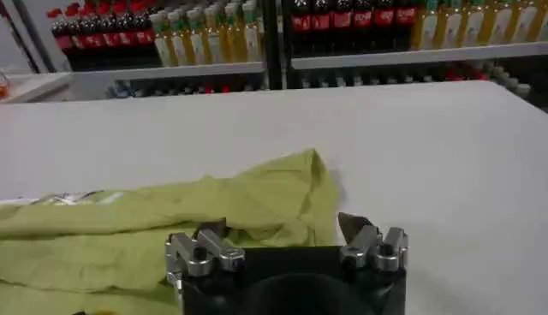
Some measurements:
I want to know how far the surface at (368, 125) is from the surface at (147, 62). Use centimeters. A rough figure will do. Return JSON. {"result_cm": 103}
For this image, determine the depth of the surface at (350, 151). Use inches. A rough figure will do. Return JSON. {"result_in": 16}
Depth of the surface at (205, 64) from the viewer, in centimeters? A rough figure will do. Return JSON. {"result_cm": 112}
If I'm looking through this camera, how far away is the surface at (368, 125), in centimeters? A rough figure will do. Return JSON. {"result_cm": 46}
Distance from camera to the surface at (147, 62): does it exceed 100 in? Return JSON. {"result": false}
